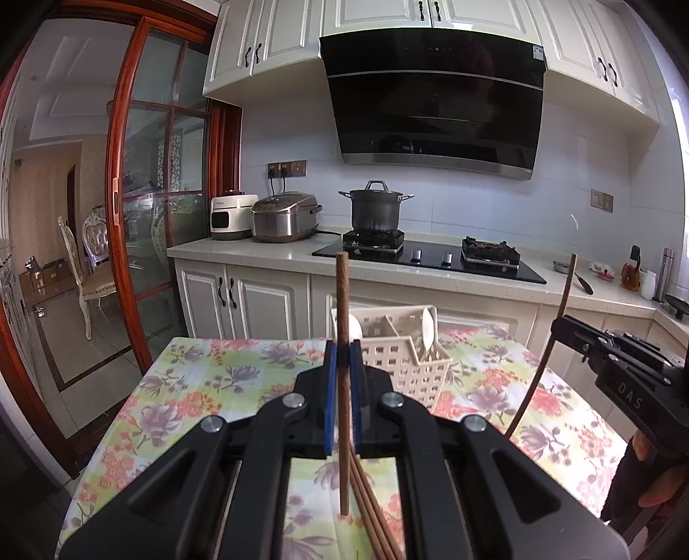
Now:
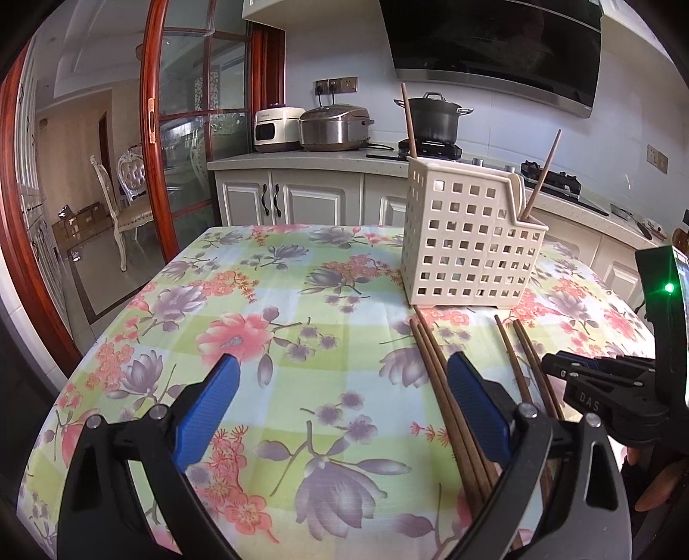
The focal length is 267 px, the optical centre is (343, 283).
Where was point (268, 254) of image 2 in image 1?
[226, 376]
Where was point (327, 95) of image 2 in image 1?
[279, 178]
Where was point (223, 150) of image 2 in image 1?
[181, 231]
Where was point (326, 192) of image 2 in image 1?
[277, 288]
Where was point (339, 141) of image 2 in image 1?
[288, 233]
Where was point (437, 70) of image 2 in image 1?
[382, 153]
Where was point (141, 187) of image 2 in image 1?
[105, 253]
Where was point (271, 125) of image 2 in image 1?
[226, 214]
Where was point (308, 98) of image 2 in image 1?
[261, 181]
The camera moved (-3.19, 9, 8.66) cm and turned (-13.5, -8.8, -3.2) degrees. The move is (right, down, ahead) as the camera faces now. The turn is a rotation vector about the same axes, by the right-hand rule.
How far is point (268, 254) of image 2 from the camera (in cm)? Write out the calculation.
In image 1: (226, 376)
Lens distortion: too large to triangulate
Depth by eye ≈ 38.2 cm
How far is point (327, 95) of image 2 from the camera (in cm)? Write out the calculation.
In image 1: (279, 178)
Lens distortion: too large to triangulate
Depth by eye ≈ 118.5 cm
